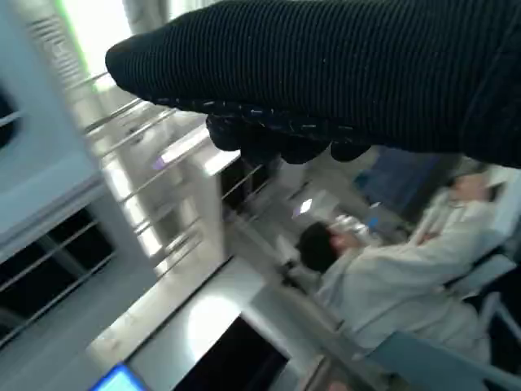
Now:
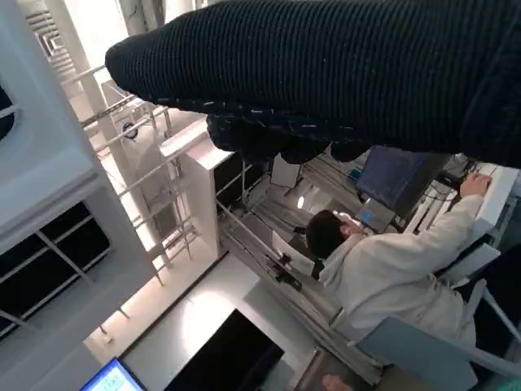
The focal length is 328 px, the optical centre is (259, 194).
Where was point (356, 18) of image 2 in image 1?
on the gripper
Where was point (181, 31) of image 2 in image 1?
on the gripper
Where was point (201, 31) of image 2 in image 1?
on the gripper
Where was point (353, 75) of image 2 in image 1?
on the gripper
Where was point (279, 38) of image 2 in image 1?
moved
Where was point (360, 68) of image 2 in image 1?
on the gripper
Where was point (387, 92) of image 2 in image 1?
on the gripper
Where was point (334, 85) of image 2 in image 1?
on the gripper
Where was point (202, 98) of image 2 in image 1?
on the gripper
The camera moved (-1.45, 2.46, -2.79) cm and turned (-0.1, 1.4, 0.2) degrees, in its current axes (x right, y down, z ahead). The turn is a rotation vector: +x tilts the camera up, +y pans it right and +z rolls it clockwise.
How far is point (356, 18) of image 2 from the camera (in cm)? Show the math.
Match in image 1: it moves with the camera, so can't triangulate
Depth by eye ~ 5.9 cm
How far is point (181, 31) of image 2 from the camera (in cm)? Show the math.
Match in image 1: it moves with the camera, so can't triangulate
Depth by eye ~ 7.4 cm
